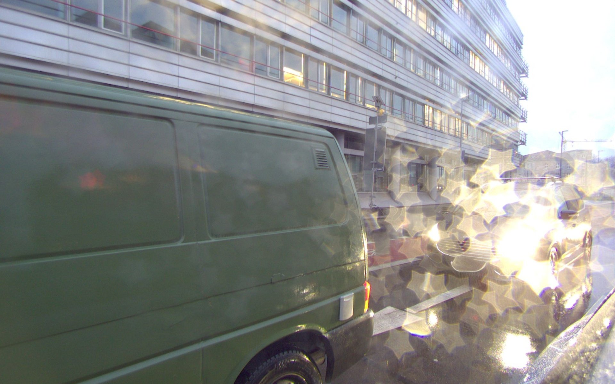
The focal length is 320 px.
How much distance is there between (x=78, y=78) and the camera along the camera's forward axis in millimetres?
1228

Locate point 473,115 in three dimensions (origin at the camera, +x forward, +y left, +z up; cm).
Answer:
(2936, -1572, 653)

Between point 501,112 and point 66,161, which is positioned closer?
point 66,161

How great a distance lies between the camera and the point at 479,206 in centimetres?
719

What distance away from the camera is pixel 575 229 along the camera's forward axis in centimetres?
537

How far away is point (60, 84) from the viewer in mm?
1162

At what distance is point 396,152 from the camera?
69.6 ft

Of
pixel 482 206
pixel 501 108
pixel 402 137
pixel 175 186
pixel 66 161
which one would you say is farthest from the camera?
pixel 501 108

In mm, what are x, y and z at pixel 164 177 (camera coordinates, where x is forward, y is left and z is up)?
(1225, 536, 40)

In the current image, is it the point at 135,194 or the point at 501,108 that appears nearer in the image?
the point at 135,194

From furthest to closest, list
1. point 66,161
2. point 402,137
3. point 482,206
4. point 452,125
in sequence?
point 452,125 > point 402,137 > point 482,206 > point 66,161

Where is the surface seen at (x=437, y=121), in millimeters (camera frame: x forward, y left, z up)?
(23883, -10091, 4844)

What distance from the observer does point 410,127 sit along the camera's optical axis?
2123 centimetres

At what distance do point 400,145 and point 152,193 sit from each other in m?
21.4

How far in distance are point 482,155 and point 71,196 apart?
118ft

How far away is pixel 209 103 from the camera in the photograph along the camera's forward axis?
159cm

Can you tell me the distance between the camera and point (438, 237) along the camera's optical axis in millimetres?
5547

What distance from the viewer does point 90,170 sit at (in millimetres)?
1185

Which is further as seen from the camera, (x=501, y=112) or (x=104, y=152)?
(x=501, y=112)

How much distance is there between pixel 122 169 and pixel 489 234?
5102 mm

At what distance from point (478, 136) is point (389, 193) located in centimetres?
1492

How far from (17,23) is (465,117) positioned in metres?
31.2

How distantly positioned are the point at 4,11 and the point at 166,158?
674 mm
